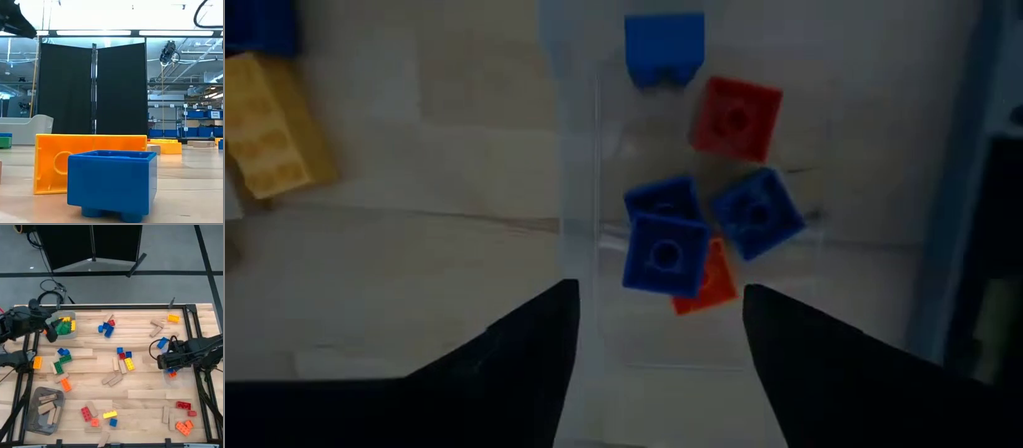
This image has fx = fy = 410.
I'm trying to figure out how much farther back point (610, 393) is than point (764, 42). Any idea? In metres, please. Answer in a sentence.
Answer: Point (610, 393) is farther by 0.046 m.
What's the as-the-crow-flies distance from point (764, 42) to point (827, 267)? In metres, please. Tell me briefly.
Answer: Roughly 0.120 m in a straight line.
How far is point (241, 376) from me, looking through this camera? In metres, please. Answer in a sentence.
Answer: It's about 0.247 m away.
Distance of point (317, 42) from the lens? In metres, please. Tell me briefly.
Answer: 0.202 m or so.
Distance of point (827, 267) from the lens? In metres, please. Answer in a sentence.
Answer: Its depth is about 0.216 m.
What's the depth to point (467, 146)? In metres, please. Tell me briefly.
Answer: Somewhere near 0.210 m.
